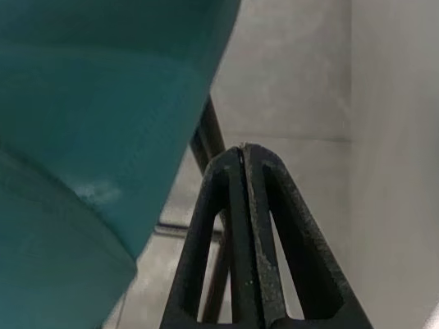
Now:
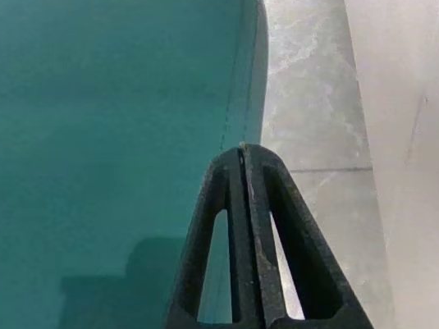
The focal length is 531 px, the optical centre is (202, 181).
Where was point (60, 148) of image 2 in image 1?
[76, 67]
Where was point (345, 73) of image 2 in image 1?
[344, 51]
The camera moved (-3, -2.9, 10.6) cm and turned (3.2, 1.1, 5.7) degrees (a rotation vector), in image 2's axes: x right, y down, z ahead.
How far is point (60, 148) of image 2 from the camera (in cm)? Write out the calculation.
Match in image 1: (76, 67)
Lens distortion: small
With the camera's turn undone = (76, 67) rotated by (-3.2, -1.1, -5.7) degrees = (57, 111)
Shift in y = 111 - 148 = -37 px
Pixels from centre = 111 - 181 = -70 px
Depth = (focal length × move down - pixels from centre × move ahead) / shift = (531 × (-2.9) - (-70) × 10.6) / (-37) = (-1539.9 - (-742)) / (-37) = -797.9 / (-37) = 21.6 cm
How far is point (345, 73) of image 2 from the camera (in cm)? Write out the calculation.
Match in image 1: (344, 51)
Lens distortion: small
With the camera's turn undone = (344, 51) rotated by (-3.2, -1.1, -5.7) degrees = (320, 70)
Shift in x = 320 - 345 = -25 px
Pixels from centre = 320 - 202 = 118 px
Depth = (focal length × move right - pixels from centre × move ahead) / shift = (531 × (-3) - 118 × 10.6) / (-25) = (-1593 - 1250.8) / (-25) = -2843.8 / (-25) = 113.8 cm
